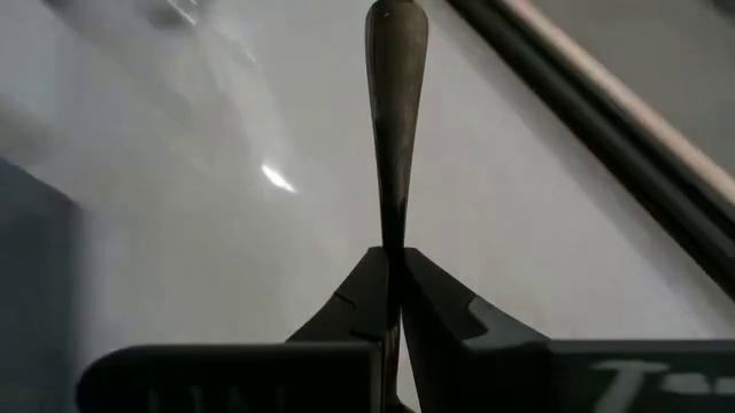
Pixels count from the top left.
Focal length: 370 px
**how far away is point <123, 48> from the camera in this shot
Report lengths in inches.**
14.5in

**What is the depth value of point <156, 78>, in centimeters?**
33.4cm

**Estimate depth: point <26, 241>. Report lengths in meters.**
0.280m

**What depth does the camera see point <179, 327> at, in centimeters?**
22.7cm

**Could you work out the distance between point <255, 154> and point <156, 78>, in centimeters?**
14.9cm

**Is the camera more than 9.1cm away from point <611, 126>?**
yes

